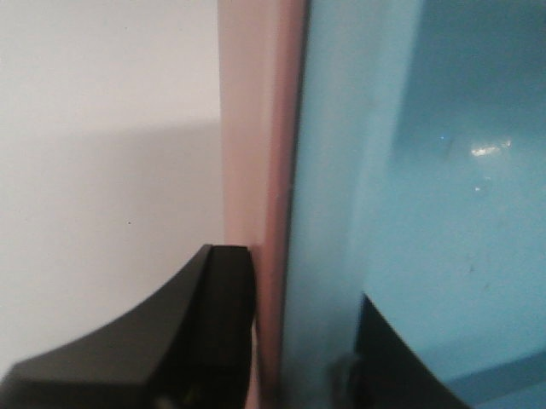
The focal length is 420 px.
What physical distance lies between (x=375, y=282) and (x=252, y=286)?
9.2 centimetres

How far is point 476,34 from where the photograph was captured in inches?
6.25

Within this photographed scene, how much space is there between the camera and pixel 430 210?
0.175 meters

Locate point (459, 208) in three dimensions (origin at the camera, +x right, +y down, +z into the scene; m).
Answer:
(0.082, 0.009, 0.176)

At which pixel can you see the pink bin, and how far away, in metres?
[256, 169], 0.096 metres

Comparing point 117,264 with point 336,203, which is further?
point 117,264

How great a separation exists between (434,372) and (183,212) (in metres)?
0.181

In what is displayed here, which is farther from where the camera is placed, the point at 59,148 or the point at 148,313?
the point at 59,148

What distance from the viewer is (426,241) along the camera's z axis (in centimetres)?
17.6

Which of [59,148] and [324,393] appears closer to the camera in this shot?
[324,393]

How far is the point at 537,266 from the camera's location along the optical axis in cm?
19.3

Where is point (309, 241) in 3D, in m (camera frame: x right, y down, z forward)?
(0.008, 0.010, 0.076)

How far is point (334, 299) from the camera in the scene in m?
0.073

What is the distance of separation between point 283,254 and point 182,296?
0.074ft

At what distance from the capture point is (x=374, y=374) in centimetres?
7.0

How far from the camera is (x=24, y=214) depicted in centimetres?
26.9

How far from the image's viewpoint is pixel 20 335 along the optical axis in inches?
10.65

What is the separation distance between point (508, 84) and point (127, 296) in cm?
25.1
